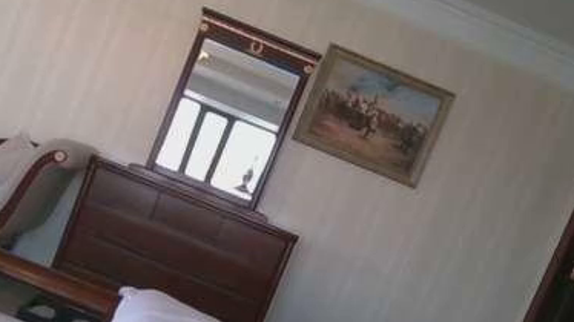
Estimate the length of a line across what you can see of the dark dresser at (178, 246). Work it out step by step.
True size ≈ 112.9 cm
Edge pixels: (74, 209), (278, 283)
Size in pixels = √((278 − 74)² + (283 − 209)²) = 217 px
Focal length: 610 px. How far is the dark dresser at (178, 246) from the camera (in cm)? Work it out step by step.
Depth = focal length × true size / size in pixels = 610 × 112.9 / 217 = 317.4 cm
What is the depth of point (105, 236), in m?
3.158
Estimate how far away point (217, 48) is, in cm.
351.0
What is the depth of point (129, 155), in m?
3.596
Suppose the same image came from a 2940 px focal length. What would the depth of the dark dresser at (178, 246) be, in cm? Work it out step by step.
Depth = focal length × true size / size in pixels = 2940 × 112.9 / 217 = 1529.6 cm
